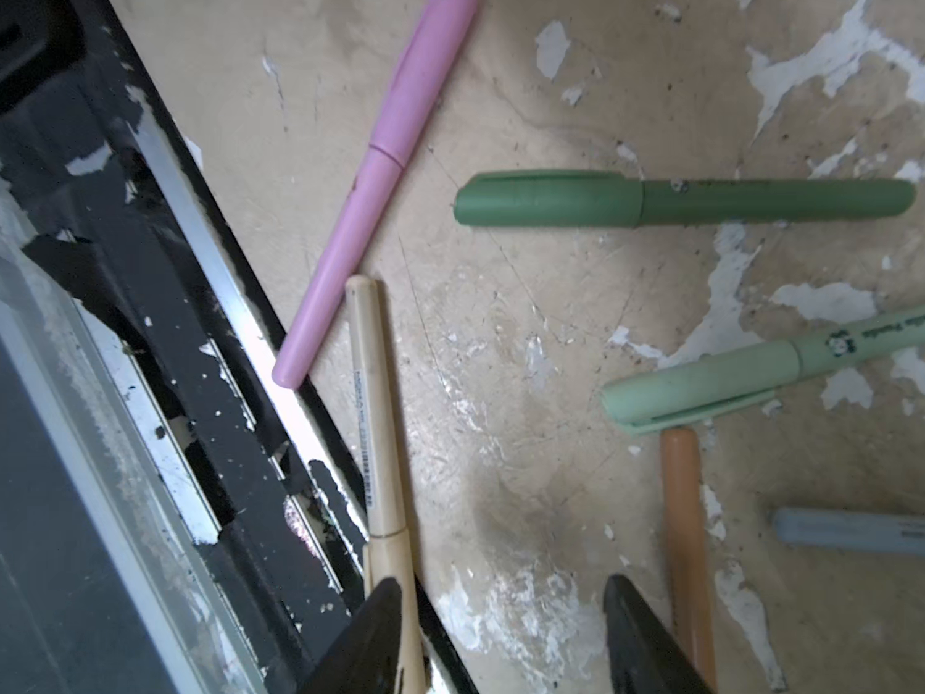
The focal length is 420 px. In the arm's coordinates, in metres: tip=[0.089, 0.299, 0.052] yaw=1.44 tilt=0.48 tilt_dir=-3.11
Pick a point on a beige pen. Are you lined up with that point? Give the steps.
Beige pen: at (387, 549)
Going straight down, the gripper lands at: (506, 525)
Gap right in the image: about -0.038 m
Gap up in the image: about -0.004 m
Image right, in the arm's axes = (cos(yaw), sin(yaw)) = (cos(1.44), sin(1.44)) = (0.130, 0.991)
Image up, in the arm's axes = (-sin(yaw), cos(yaw)) = (-0.991, 0.130)
Move = gap right * image right + gap up * image up = -0.038 * (0.130, 0.991) + (-0.004) * (-0.991, 0.130) = (-0.001, -0.038) m
New position = tip + move = (0.089, 0.299) + (-0.001, -0.038) = (0.088, 0.261) m
Length of the move = sqrt((-0.001)^2 + (-0.038)^2) = 0.038 m
Lined up (within 0.02 m)? 0.038 >= 0.02, so no
